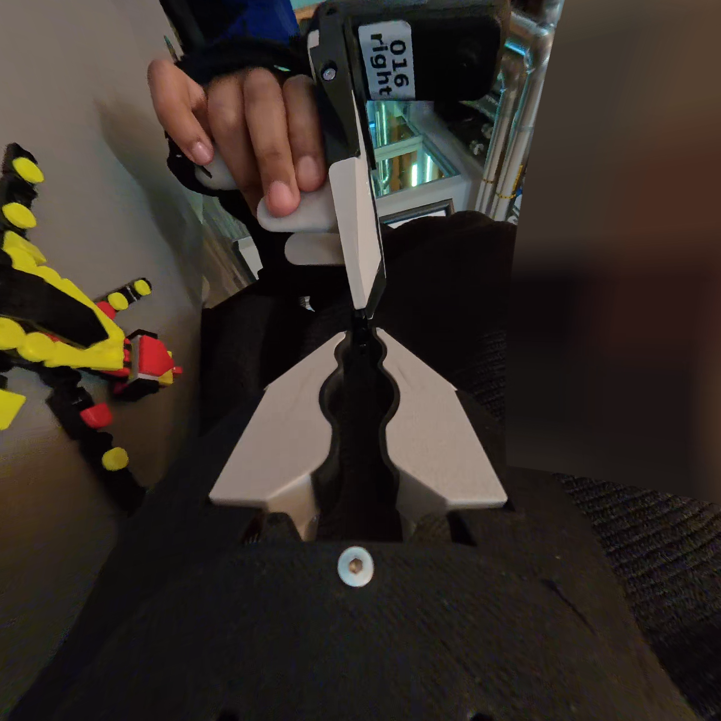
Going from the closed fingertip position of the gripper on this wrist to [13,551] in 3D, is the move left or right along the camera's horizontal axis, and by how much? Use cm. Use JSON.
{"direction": "left", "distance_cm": 9.2}

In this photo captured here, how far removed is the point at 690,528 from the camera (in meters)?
0.158

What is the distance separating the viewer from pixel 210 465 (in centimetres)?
7.1

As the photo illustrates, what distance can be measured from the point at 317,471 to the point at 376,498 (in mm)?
122

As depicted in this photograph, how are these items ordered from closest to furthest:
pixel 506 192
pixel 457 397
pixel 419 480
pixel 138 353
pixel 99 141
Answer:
pixel 419 480 < pixel 457 397 < pixel 138 353 < pixel 99 141 < pixel 506 192

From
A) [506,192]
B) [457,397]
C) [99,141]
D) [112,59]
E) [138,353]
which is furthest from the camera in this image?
[506,192]

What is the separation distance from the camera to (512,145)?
2.329m

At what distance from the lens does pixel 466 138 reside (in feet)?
10.624

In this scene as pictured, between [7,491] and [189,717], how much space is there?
0.294 ft

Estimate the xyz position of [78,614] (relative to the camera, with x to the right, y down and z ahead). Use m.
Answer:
(-0.084, 0.076, 0.090)

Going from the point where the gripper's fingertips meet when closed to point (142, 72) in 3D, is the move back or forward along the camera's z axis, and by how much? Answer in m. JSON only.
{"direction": "forward", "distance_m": 0.111}

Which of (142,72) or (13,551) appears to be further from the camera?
(142,72)

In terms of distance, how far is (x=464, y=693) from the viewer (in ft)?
0.126

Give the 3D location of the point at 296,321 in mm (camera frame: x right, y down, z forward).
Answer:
(-58, -36, 278)

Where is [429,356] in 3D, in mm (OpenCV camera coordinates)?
(51, -3, 223)

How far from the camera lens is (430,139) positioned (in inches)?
135.17

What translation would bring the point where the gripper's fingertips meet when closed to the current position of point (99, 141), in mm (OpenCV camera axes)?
(-149, -111, 20)

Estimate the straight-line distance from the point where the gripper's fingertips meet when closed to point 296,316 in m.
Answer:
0.150

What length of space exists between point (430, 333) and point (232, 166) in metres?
0.171

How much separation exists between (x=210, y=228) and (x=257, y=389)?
105.23 inches

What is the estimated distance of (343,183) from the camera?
133 mm

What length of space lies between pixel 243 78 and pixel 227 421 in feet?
0.643

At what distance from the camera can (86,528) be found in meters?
0.101

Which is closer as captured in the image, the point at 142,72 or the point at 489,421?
the point at 489,421

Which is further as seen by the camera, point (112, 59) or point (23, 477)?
point (112, 59)

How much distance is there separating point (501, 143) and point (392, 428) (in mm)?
3195

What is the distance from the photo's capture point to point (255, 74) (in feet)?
0.522
